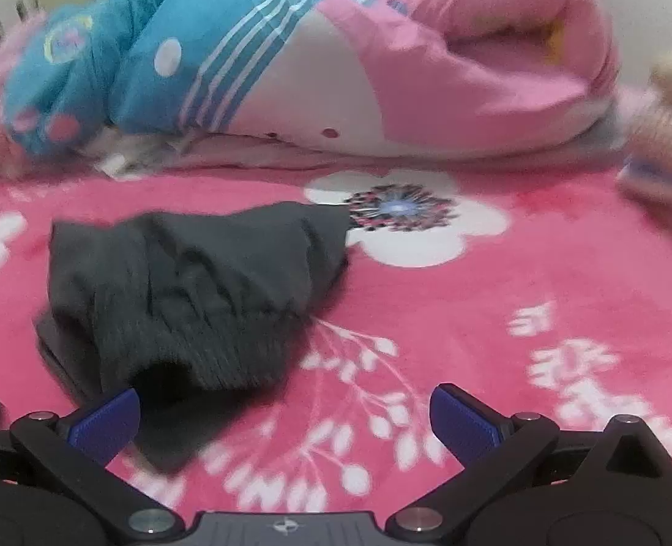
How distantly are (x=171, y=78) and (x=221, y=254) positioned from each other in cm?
41.1

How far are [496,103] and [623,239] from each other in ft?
0.692

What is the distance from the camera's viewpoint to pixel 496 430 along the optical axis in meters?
0.098

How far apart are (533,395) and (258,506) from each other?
17.4 cm

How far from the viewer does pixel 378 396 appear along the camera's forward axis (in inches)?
10.60

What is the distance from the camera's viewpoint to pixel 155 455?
215 mm

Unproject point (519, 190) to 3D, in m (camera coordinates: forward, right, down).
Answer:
(0.546, 0.236, -0.105)

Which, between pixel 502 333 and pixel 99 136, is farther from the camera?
pixel 99 136

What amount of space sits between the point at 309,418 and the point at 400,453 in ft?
0.190

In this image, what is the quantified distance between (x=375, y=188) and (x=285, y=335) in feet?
1.079

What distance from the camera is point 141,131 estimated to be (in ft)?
2.183

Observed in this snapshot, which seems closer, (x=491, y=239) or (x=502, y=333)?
(x=502, y=333)

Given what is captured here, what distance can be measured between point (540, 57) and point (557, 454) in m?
0.635

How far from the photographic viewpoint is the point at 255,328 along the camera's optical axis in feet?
0.849

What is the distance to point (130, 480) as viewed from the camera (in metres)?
0.213

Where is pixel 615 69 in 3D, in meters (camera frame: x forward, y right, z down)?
(0.586, 0.462, -0.326)

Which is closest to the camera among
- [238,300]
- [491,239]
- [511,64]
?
[238,300]

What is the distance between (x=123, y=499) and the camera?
0.191 ft

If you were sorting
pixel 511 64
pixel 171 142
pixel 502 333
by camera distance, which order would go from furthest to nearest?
pixel 171 142 → pixel 511 64 → pixel 502 333

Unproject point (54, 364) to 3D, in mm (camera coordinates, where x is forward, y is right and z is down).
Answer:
(280, -202, 66)

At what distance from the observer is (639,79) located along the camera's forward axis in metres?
1.481

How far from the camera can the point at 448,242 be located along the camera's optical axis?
0.439 metres

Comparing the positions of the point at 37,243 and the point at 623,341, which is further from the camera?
the point at 37,243
